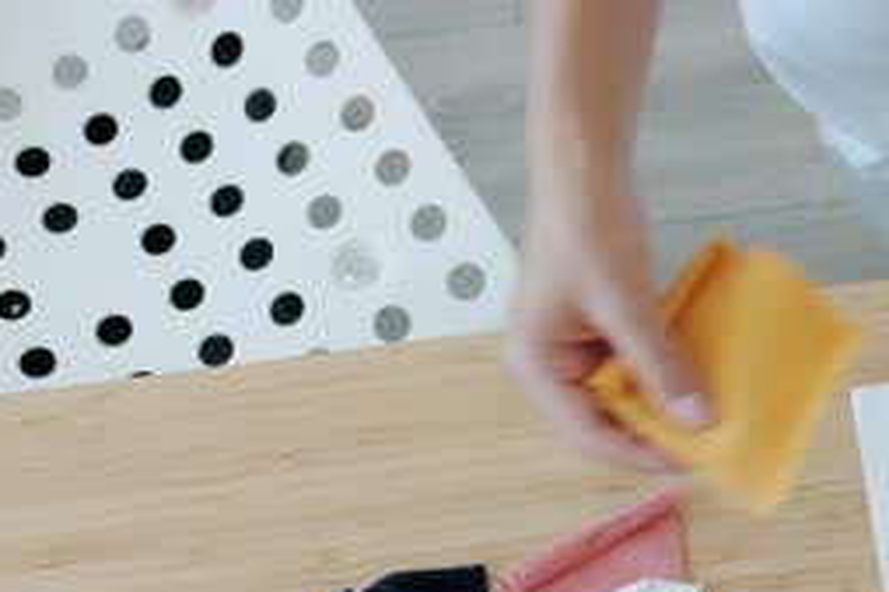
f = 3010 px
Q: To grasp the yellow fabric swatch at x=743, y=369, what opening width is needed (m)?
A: My estimate is 0.10 metres.
